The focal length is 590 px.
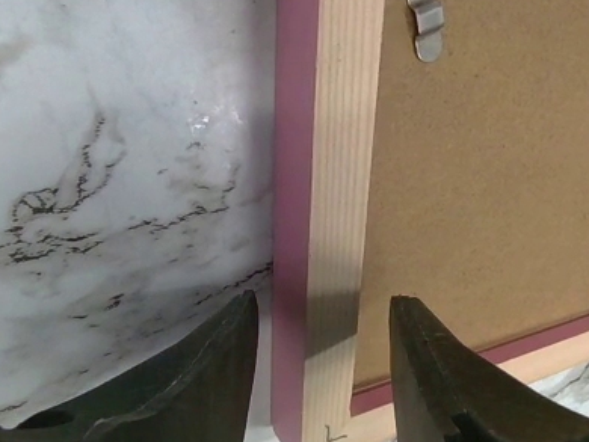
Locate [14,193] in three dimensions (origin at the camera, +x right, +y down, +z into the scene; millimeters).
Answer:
(-56, -5, 124)

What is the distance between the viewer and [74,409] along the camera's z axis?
8.1cm

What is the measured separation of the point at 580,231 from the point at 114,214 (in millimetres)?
150

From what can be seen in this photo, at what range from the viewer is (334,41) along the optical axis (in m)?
0.118

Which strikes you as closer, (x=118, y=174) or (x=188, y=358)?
(x=188, y=358)

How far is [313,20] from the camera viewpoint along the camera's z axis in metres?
0.118

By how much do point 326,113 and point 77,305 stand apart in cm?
7.1

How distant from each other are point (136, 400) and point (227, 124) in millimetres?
71

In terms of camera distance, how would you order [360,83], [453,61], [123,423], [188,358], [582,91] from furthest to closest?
[582,91] → [453,61] → [360,83] → [188,358] → [123,423]

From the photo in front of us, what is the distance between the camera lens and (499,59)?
15.3 cm

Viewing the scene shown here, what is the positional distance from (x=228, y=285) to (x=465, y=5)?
92mm

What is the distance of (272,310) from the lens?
16.1cm

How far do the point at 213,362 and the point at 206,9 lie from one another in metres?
0.073

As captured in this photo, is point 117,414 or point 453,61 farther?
point 453,61

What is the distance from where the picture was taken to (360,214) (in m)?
0.137

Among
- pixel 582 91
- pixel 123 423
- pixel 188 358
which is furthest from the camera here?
pixel 582 91

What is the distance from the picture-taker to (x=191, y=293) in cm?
15.0

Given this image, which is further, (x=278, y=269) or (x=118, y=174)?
(x=278, y=269)

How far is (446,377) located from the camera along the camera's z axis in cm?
8.8

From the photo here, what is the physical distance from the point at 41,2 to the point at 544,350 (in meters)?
0.180

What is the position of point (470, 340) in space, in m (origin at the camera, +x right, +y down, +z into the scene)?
(0.058, 0.039, 0.189)

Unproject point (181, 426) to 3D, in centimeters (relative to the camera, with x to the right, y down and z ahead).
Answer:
(-1.5, 2.8, 8.1)

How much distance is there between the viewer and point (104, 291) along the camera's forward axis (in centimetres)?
14.0
